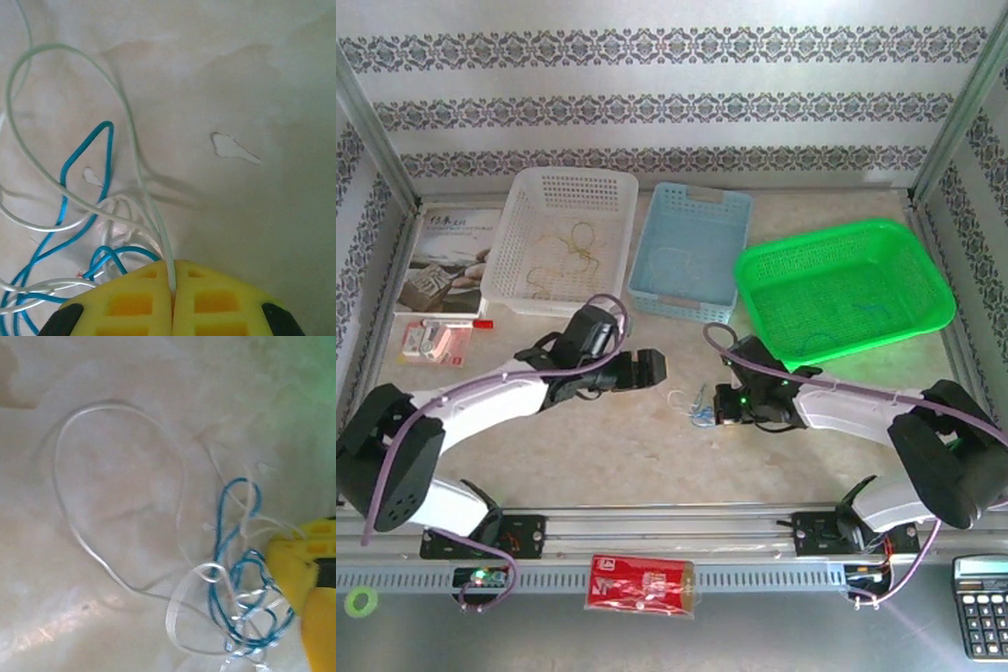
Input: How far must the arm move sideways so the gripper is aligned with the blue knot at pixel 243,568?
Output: Right: 6 centimetres
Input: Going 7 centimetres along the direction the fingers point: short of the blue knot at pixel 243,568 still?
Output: Yes
